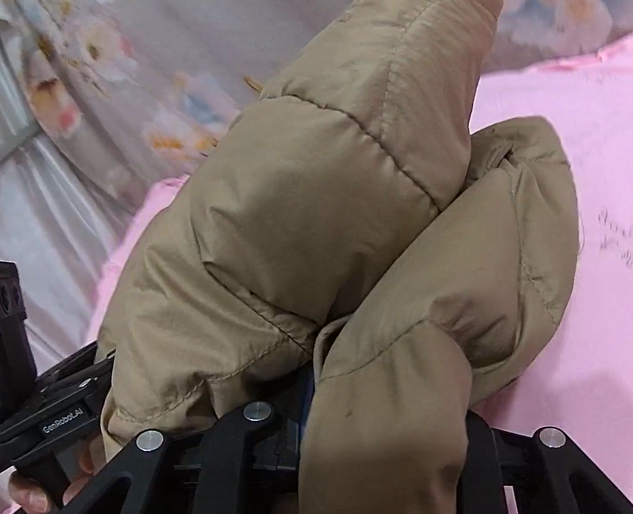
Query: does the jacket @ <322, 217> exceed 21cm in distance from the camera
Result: No
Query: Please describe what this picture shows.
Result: The picture shows a bunched, quilted tan garment held up by black mechanical grippers in front of a pink cloth and a floral-patterned fabric.
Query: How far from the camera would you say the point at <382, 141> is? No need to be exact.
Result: Around 9cm
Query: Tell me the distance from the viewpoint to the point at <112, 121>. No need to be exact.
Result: Around 63cm
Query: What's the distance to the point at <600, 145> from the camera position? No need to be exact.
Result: Around 20cm
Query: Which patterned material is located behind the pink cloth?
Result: A pale fabric with a floral pattern is behind the pink cloth.
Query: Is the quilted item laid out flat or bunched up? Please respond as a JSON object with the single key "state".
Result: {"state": "bunched up"}
